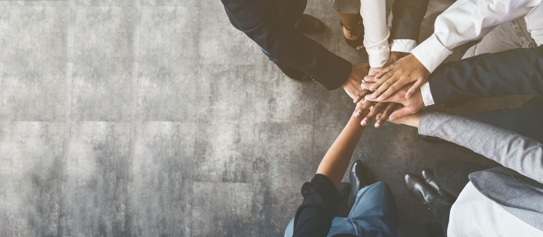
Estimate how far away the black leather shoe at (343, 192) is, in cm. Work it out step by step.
Edge pixels: (346, 181), (342, 199)
Real size parallel to the image plane ≈ 15.6 cm
Apparent size = √((346 − 342)² + (199 − 181)²) = 18 px
Focal length ≈ 260 px
Distance = focal length × real size ÷ apparent size = 260 × 15.6 ÷ 18 = 225.3 cm
